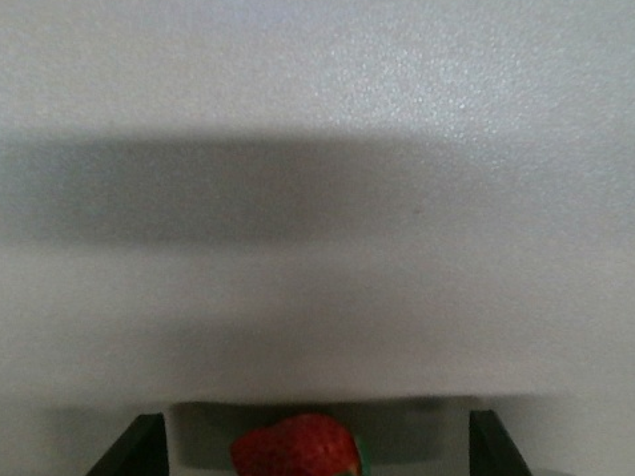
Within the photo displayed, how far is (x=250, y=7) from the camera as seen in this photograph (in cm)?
13.1

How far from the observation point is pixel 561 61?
0.130 m

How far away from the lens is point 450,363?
5.76 inches

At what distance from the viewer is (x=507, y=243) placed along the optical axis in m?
0.139

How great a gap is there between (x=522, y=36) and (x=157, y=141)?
3.90 inches

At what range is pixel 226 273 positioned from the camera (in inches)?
5.68

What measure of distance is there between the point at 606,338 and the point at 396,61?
0.099 m

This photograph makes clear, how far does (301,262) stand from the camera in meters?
0.143

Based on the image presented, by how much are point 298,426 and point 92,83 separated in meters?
0.105

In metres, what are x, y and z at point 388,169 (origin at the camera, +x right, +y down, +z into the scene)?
(0.019, -0.018, 0.137)

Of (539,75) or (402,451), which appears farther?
(402,451)

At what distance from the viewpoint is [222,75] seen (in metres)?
0.134

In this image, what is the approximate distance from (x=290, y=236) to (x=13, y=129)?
0.254 ft

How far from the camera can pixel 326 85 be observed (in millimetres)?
134

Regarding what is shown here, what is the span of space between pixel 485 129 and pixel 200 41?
0.077 m

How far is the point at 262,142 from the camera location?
0.137 metres

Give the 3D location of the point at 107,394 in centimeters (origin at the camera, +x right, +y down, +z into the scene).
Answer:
(-6.1, 4.5, 15.3)

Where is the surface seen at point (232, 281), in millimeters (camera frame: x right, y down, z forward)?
(-23, 12, 145)

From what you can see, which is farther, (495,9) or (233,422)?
(233,422)

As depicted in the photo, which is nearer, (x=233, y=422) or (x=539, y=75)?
(x=539, y=75)

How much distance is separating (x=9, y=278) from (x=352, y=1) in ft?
0.389
